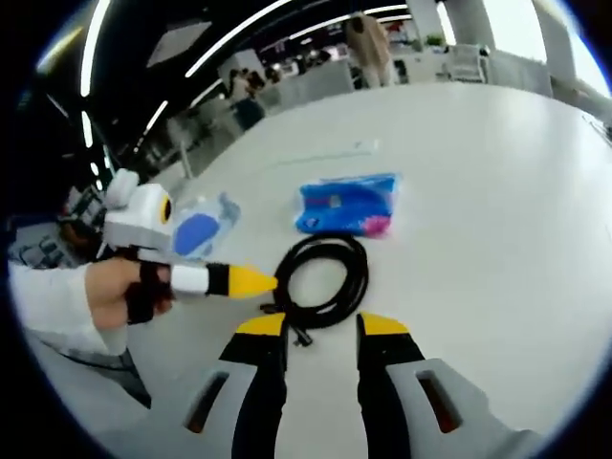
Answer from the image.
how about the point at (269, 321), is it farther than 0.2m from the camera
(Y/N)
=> N
